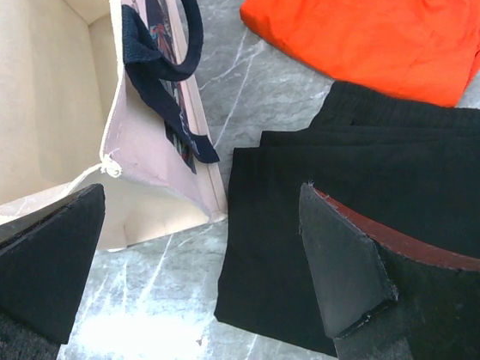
left or right from the jaws to the bag seen at (45, 118):
Left
gripper advance to level with the bag seen at (45, 118):
14 centimetres
tool tip to the dark strap seen at (150, 71):
9 centimetres
the black cloth seen at (392, 158) along-axis offset from the jaw tips:
13 centimetres
sideways move to the black cloth seen at (392, 158):
19 centimetres to the right
